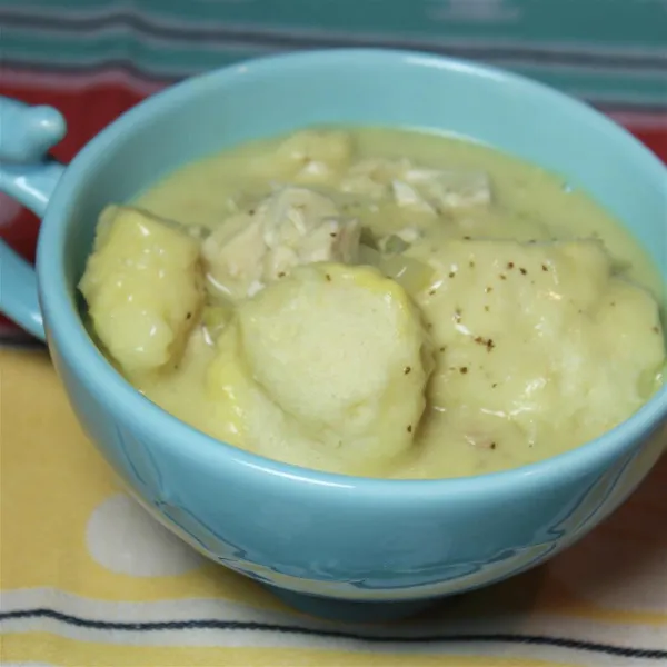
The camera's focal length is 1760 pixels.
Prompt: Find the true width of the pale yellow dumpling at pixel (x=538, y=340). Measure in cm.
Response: ~4.6cm.

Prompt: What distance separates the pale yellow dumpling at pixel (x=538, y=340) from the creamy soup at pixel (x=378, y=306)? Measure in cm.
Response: ~3.6cm.

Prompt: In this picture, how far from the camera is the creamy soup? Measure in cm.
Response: ~32.4cm.

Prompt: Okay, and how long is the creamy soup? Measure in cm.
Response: ~11.3cm.

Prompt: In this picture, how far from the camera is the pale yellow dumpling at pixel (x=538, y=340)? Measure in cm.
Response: ~34.0cm.

